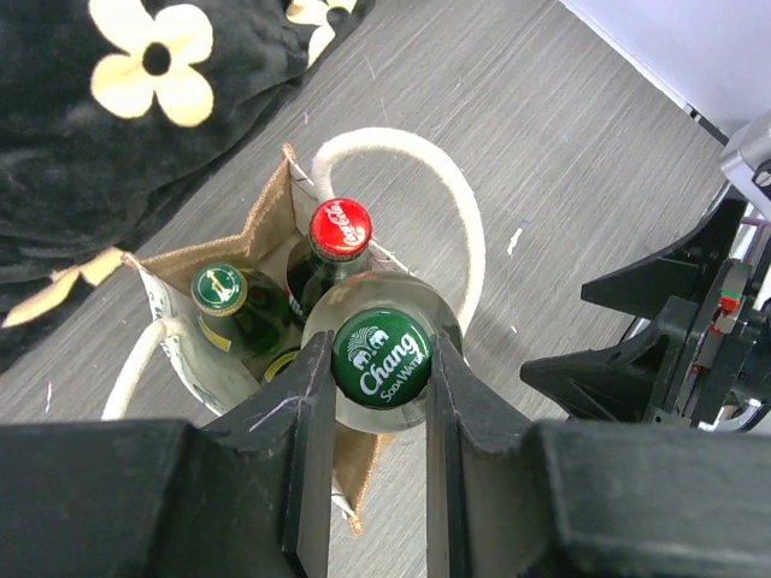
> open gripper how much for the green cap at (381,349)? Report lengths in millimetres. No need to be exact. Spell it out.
twenty-five millimetres
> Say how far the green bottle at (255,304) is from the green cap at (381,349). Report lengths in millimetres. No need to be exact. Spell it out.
two hundred six millimetres
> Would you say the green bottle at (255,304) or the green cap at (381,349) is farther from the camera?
the green bottle
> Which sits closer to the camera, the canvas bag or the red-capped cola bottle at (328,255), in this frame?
the red-capped cola bottle
